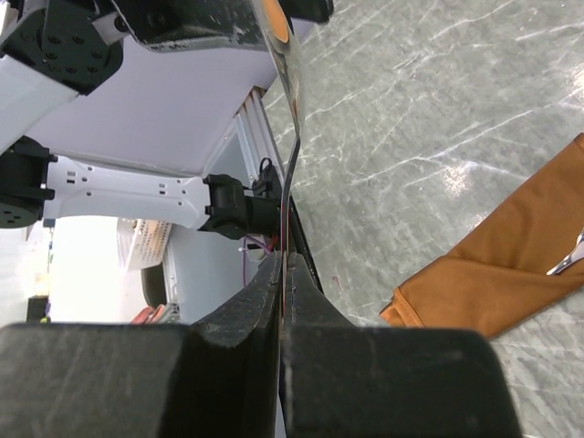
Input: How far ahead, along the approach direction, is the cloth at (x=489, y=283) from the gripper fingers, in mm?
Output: 83
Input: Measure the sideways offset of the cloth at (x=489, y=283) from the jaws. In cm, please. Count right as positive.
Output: 18.0
